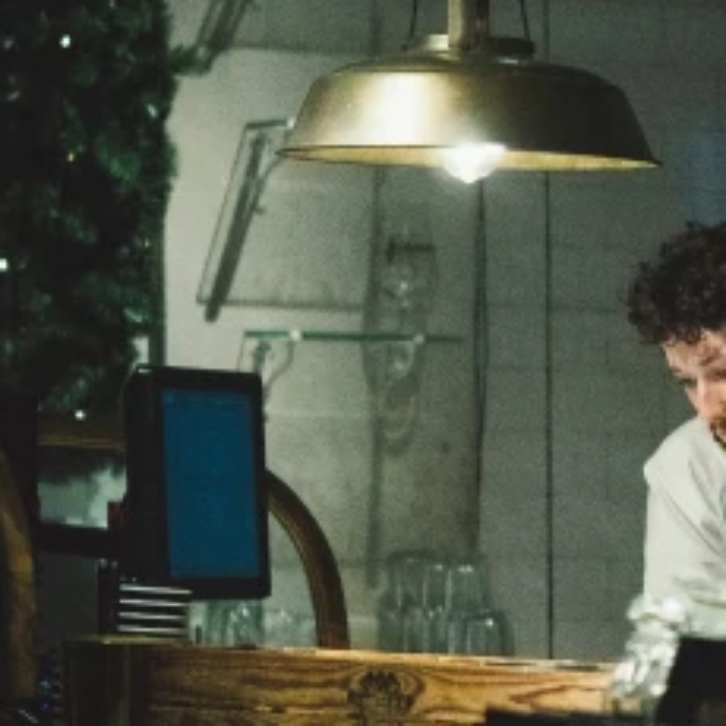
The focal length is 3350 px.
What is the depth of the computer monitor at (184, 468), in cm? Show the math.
Edge pixels: (195, 368), (195, 597)
Real span ≈ 30.3 cm
Span in the image = 597 − 368 = 229 px
Depth = focal length × real span ÷ span in the image = 3350 × 30.3 ÷ 229 = 443.3 cm
